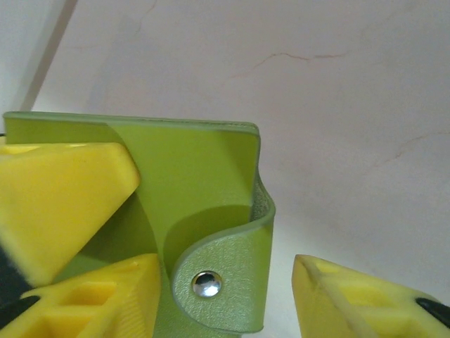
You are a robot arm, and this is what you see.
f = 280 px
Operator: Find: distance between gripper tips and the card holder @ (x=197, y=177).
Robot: Straight-line range from the fingertips to the card holder @ (x=197, y=177): 33 mm.
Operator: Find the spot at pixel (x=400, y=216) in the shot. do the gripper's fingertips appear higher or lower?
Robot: In the shot, the gripper's fingertips appear lower than the spot at pixel (x=400, y=216).
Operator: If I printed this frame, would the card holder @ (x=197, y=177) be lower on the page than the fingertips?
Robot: No.
